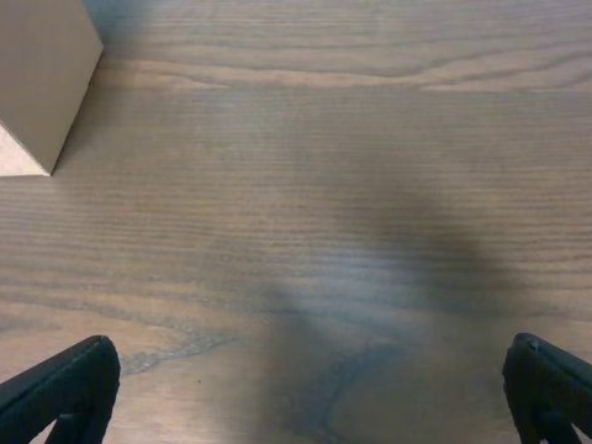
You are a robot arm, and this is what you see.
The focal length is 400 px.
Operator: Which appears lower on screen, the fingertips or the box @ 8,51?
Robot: In the picture, the fingertips appear lower than the box @ 8,51.
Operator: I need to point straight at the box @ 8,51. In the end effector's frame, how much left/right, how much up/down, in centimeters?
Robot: You'd move 16.1 cm left and 6.5 cm up.
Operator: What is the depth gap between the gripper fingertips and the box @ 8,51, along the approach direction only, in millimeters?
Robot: 158 mm from the fingertips.
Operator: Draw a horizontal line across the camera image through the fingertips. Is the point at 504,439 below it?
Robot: Yes.
